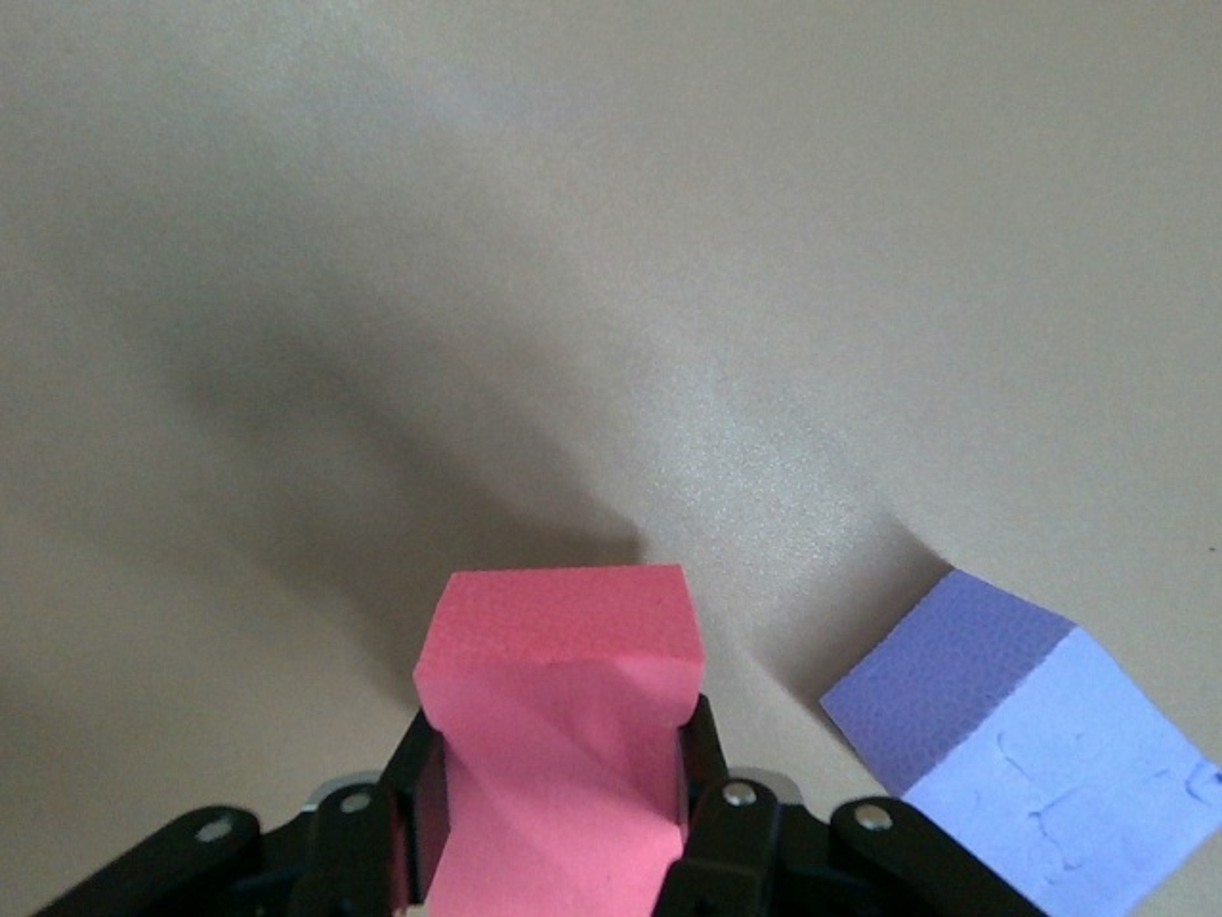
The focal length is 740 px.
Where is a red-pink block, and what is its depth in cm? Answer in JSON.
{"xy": [558, 677], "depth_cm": 13.5}
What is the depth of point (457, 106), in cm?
20.3
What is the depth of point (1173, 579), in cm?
22.9
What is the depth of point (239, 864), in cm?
10.3
